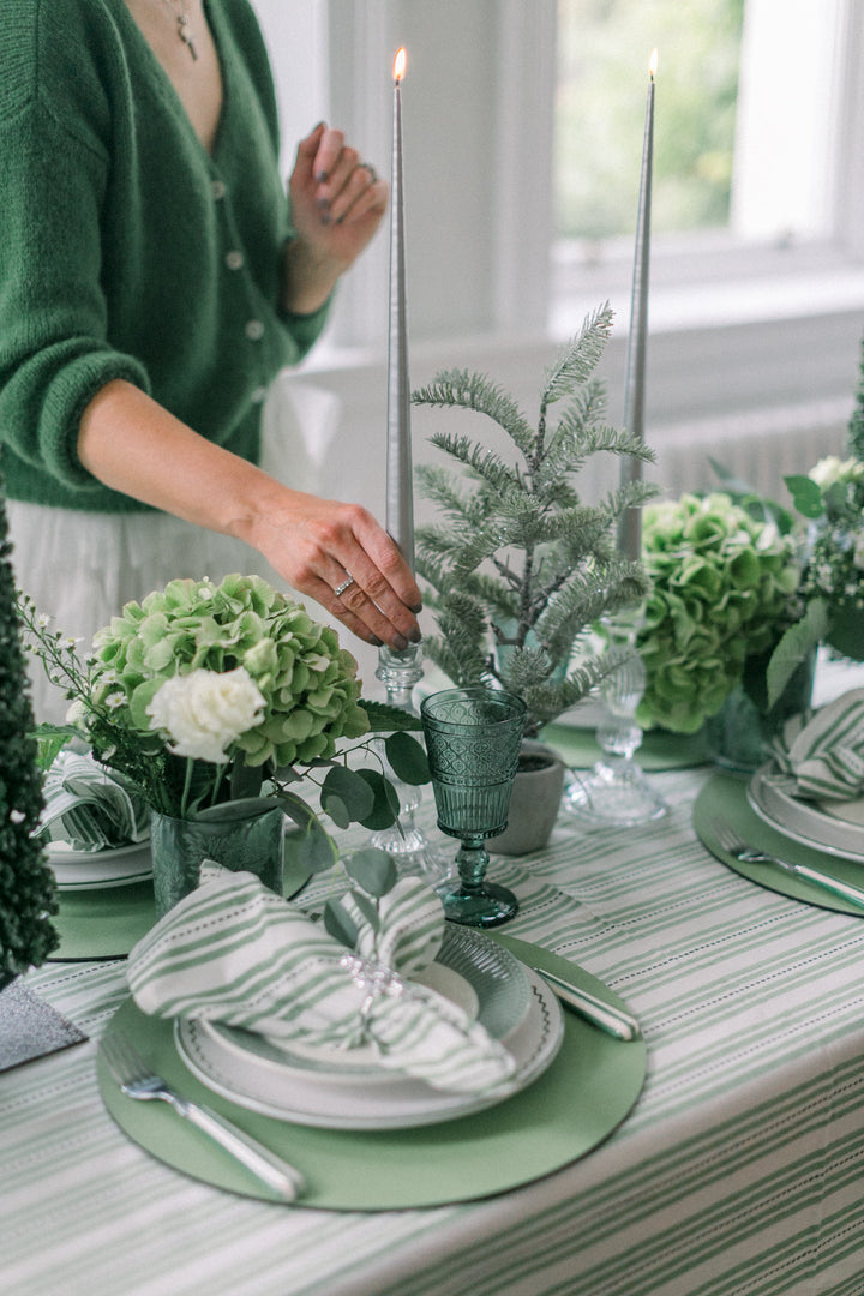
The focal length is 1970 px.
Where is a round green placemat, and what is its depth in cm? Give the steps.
Pixel: (397, 1153)
Endpoints: (126, 1131), (623, 1119)
Size in pixels = sqrt((623 - 126)^2 + (1131 - 1119)^2) = 497 px
Actual size ≈ 34.1 cm
Distance from the camera = focal length * actual size / size in pixels = 1970 * 34.1 / 497 = 135.2 cm
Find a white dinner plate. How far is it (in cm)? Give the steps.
Pixel: (365, 1092)
Endpoints: (202, 1081), (552, 1057)
Size in pixels = sqrt((552 - 202)^2 + (1081 - 1057)^2) = 351 px
Actual size ≈ 24.3 cm
Distance from the camera = focal length * actual size / size in pixels = 1970 * 24.3 / 351 = 136.4 cm
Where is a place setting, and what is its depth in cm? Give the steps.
Pixel: (367, 1049)
Endpoints: (118, 1014), (639, 1087)
Size in pixels = sqrt((639 - 118)^2 + (1087 - 1014)^2) = 526 px
Actual size ≈ 37.1 cm
Distance from the camera = focal length * actual size / size in pixels = 1970 * 37.1 / 526 = 138.9 cm
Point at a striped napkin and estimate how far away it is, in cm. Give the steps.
Pixel: (313, 981)
Endpoints: (150, 934), (511, 1057)
Size in pixels = sqrt((511 - 150)^2 + (1057 - 934)^2) = 381 px
Actual size ≈ 27.3 cm
Distance from the camera = focal length * actual size / size in pixels = 1970 * 27.3 / 381 = 141.2 cm
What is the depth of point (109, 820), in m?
1.707
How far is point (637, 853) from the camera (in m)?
1.820
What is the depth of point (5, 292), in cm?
195.3
